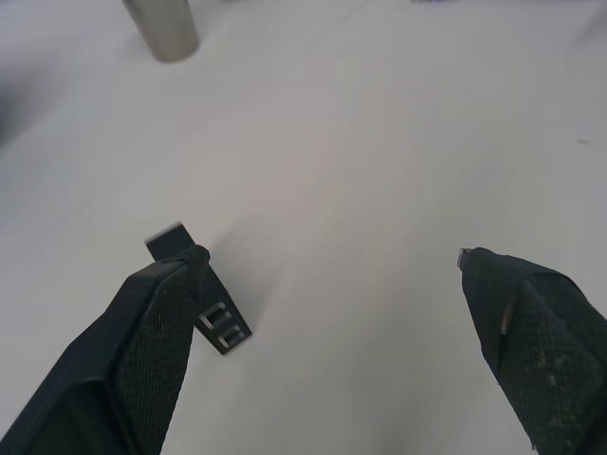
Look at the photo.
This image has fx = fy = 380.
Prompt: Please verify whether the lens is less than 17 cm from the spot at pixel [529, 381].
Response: Yes

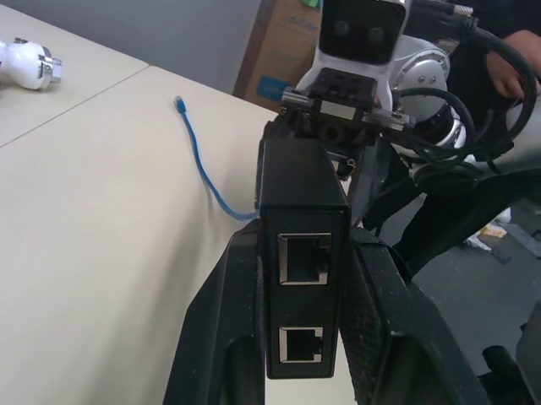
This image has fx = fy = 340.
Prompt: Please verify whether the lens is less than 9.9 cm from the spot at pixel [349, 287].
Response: Yes

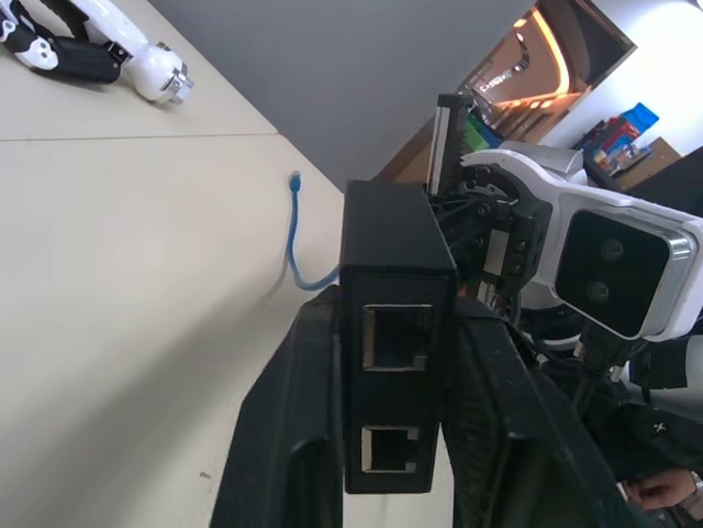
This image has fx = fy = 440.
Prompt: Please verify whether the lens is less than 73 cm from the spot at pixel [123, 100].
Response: Yes

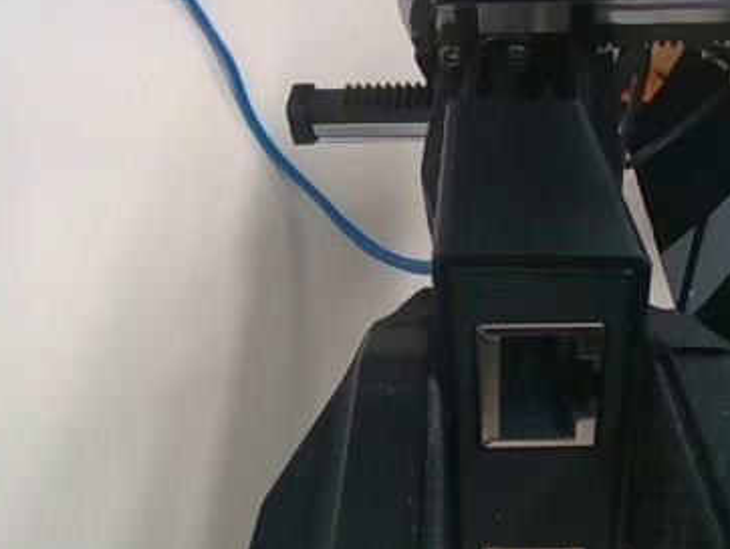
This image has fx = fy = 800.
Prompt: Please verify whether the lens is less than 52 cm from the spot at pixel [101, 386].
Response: Yes

